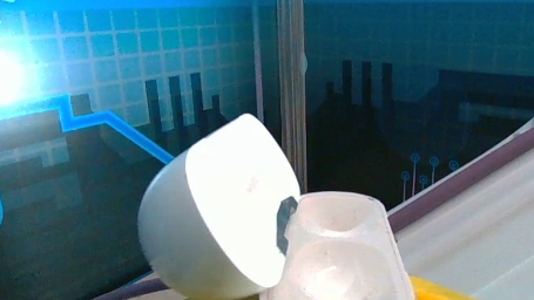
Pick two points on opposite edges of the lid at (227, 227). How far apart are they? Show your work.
Real span ≈ 2.1 cm
Endpoints: (182, 154), (266, 288)
Apparent span = √((266 − 182)² + (288 − 154)²) = 158 px
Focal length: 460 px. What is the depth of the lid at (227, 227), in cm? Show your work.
Depth = focal length × real span ÷ apparent span = 460 × 2.1 ÷ 158 = 6.1 cm
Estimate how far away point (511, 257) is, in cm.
17.3
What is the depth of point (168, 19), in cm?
70.3
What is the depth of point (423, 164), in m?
0.833
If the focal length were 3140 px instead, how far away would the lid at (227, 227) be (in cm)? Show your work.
Depth = focal length × real span ÷ apparent span = 3140 × 2.1 ÷ 158 = 41.7 cm
